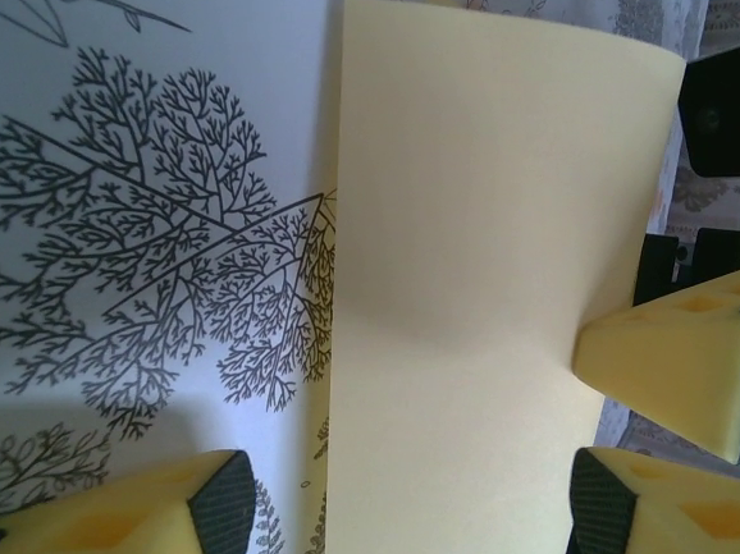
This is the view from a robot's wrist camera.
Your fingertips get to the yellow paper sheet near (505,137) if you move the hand 2 cm right, 5 cm up and 4 cm forward.
